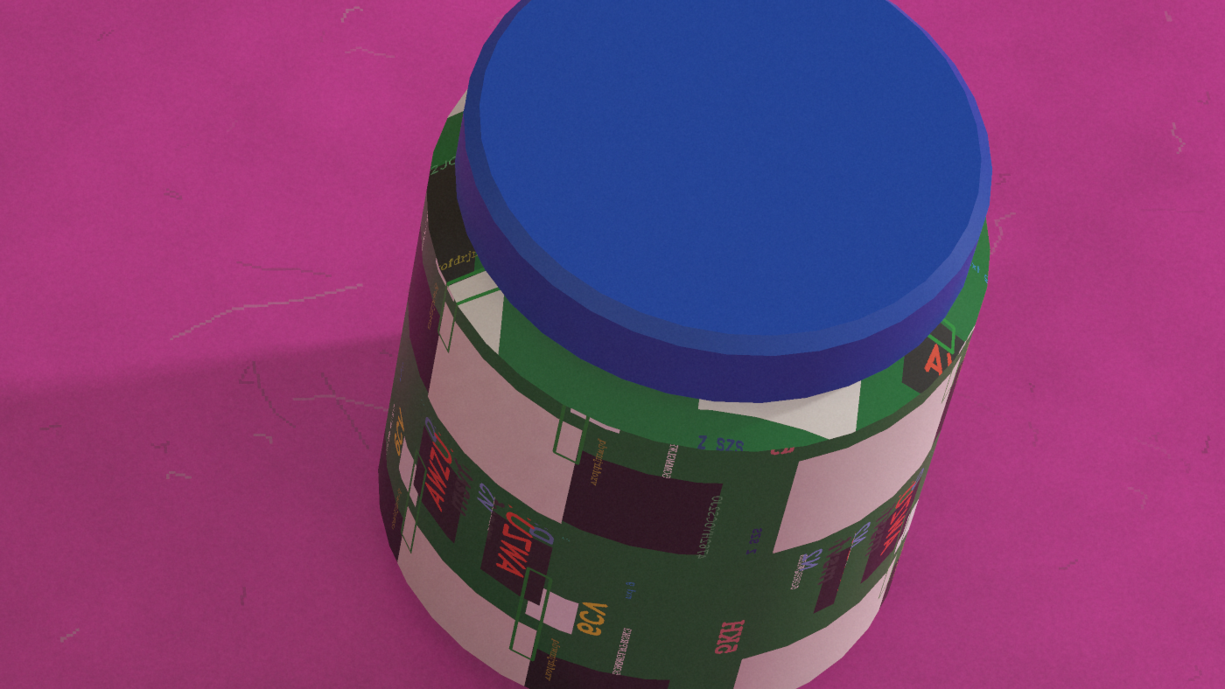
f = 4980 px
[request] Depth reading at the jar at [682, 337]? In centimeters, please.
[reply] 68.1
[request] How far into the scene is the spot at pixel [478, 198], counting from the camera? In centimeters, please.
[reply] 69.4
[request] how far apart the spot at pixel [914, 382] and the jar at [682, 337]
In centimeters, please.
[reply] 4.1
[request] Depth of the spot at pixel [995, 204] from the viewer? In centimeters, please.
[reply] 82.7
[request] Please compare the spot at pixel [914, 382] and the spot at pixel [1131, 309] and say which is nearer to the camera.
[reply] spot at pixel [914, 382]
